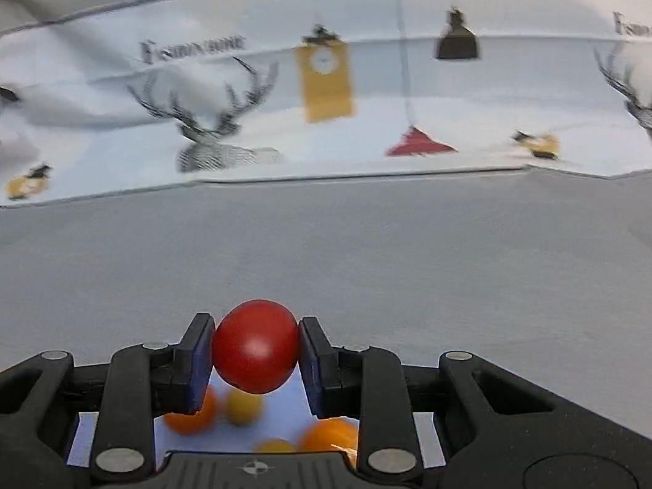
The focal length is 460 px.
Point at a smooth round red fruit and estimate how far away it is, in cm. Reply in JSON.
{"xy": [256, 343], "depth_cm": 13.3}
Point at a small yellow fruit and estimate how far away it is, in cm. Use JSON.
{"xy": [242, 407], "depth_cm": 27.1}
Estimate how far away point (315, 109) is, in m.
0.56
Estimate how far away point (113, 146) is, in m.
0.59
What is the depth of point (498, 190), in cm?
42.0
